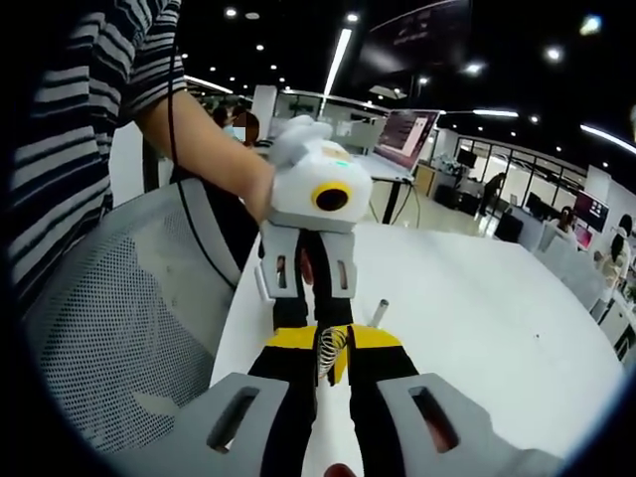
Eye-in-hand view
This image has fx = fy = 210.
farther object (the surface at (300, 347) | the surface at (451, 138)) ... surface at (451, 138)
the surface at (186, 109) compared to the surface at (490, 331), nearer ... surface at (186, 109)
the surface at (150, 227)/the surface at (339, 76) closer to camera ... surface at (150, 227)
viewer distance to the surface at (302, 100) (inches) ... 187.2
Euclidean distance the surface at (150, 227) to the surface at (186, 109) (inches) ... 6.0
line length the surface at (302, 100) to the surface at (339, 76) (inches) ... 48.4
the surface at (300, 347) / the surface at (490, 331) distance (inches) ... 15.2
